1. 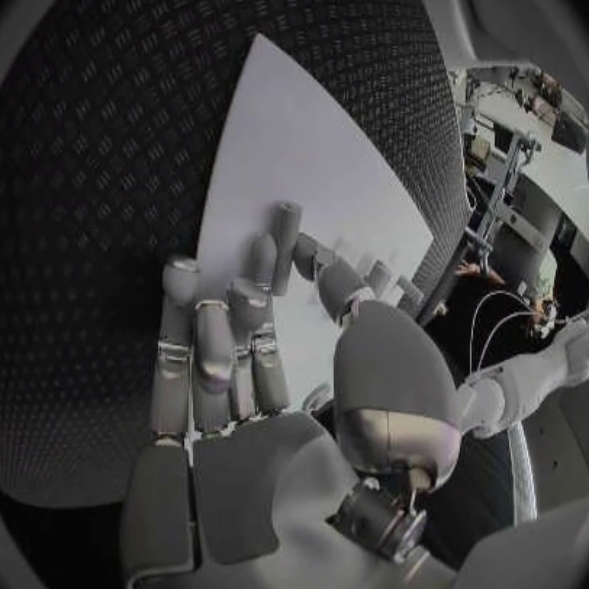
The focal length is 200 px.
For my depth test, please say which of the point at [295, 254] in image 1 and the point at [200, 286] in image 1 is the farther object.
point at [295, 254] in image 1

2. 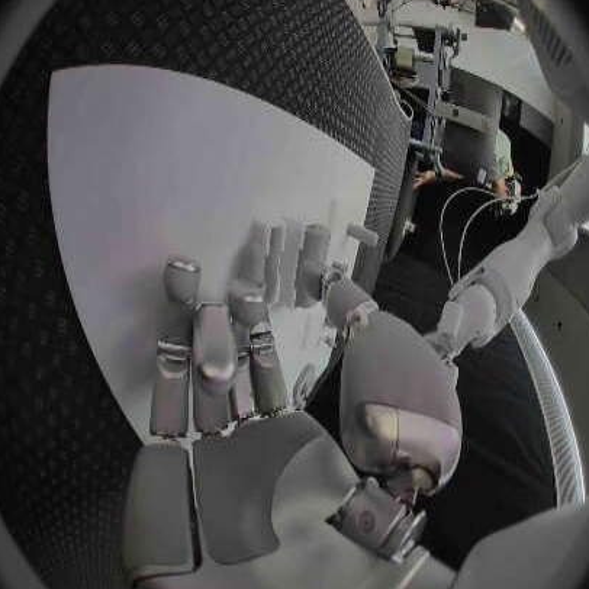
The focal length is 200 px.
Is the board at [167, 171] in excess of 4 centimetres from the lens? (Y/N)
Y

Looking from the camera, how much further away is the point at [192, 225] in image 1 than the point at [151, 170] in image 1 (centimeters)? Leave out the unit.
2.4

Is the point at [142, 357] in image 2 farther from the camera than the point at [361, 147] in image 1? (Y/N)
N

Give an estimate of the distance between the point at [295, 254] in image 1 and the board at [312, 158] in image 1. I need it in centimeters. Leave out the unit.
5.1

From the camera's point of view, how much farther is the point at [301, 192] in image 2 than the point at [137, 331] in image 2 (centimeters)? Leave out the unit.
7.7

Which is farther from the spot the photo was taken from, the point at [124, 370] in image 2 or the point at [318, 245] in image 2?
point at [318, 245] in image 2

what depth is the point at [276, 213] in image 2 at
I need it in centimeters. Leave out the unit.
14.3

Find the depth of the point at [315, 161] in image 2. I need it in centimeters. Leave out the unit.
16.0

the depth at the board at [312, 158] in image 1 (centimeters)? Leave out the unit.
10.6

